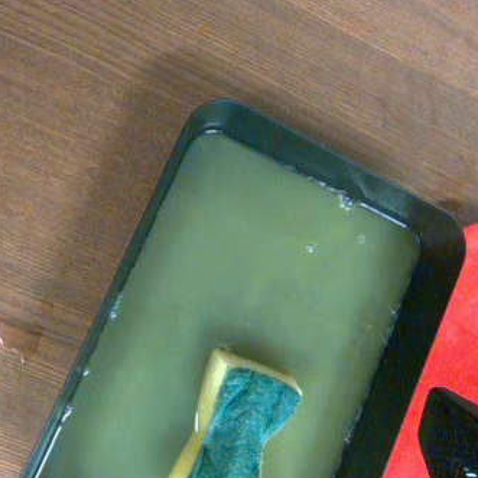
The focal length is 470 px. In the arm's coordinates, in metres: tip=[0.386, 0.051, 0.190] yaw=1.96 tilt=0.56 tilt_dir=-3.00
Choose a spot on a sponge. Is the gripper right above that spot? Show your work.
Sponge: at (251, 394)
Where the gripper would land: (142, 331)
Offset right in the picture ~ 0.062 m
Offset up in the picture ~ -0.034 m
Picture right, in the arm's axes = (cos(yaw), sin(yaw)) = (cos(1.96), sin(1.96)) = (-0.379, 0.925)
Picture up, in the arm's axes = (-sin(yaw), cos(yaw)) = (-0.925, -0.379)
Move = offset right * picture right + offset up * picture up = 0.062 * (-0.379, 0.925) + (-0.034) * (-0.925, -0.379) = (0.008, 0.070) m
Target = tip + move = (0.386, 0.051) + (0.008, 0.070) = (0.394, 0.121) m
Length of the move = sqrt(0.008**2 + 0.070**2) = 0.070 m
Lined up (within 0.02 m)? 0.070 >= 0.02, so no
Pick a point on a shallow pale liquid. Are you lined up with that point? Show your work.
Shallow pale liquid: at (270, 276)
Where the gripper would land: (142, 331)
Offset right in the picture ~ 0.083 m
Offset up in the picture ~ 0.035 m
Picture right, in the arm's axes = (cos(yaw), sin(yaw)) = (cos(1.96), sin(1.96)) = (-0.379, 0.925)
Picture up, in the arm's axes = (-sin(yaw), cos(yaw)) = (-0.925, -0.379)
Move = offset right * picture right + offset up * picture up = 0.083 * (-0.379, 0.925) + 0.035 * (-0.925, -0.379) = (-0.064, 0.064) m
Target = tip + move = (0.386, 0.051) + (-0.064, 0.064) = (0.322, 0.115) m
Length of the move = sqrt((-0.064)**2 + 0.064**2) = 0.091 m
Lined up (within 0.02 m)? 0.091 >= 0.02, so no
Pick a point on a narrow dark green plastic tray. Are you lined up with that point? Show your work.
Narrow dark green plastic tray: at (226, 117)
Where the gripper would land: (142, 331)
Offset right in the picture ~ 0.046 m
Offset up in the picture ~ 0.129 m
Picture right, in the arm's axes = (cos(yaw), sin(yaw)) = (cos(1.96), sin(1.96)) = (-0.379, 0.925)
Picture up, in the arm's axes = (-sin(yaw), cos(yaw)) = (-0.925, -0.379)
Move = offset right * picture right + offset up * picture up = 0.046 * (-0.379, 0.925) + 0.129 * (-0.925, -0.379) = (-0.137, -0.006) m
Target = tip + move = (0.386, 0.051) + (-0.137, -0.006) = (0.249, 0.045) m
Length of the move = sqrt((-0.137)**2 + (-0.006)**2) = 0.137 m
Lined up (within 0.02 m)? 0.137 >= 0.02, so no
